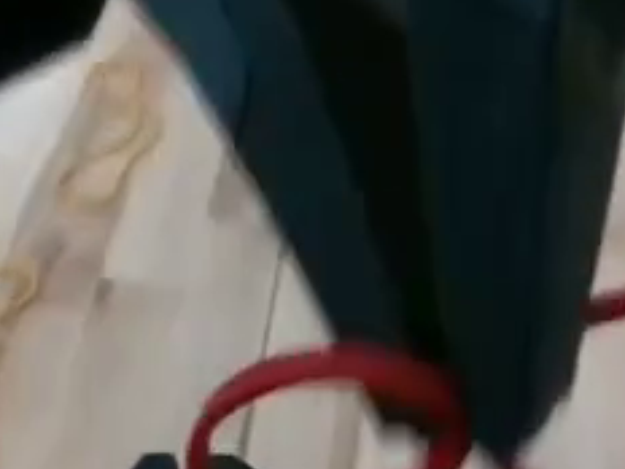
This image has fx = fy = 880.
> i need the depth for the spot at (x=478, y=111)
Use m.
~0.077m
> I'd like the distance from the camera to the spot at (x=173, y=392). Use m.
~0.371m
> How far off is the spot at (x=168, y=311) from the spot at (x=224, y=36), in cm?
~33.0cm
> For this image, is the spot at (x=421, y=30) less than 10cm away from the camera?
yes
